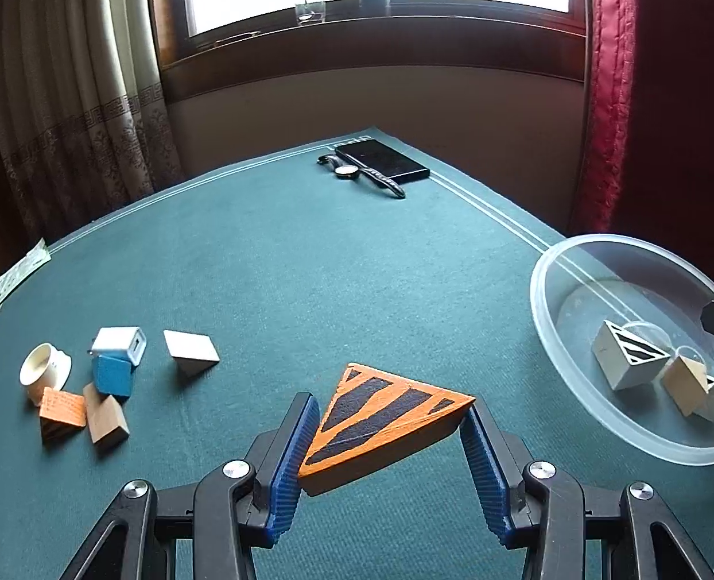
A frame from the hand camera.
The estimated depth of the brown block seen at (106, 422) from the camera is 19.1 centimetres.
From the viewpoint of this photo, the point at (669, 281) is 24.0 centimetres away.
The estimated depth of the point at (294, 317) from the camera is 27.2 centimetres.
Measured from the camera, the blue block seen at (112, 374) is 21.5 centimetres away.
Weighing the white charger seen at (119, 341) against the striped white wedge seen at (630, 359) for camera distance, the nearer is the striped white wedge.
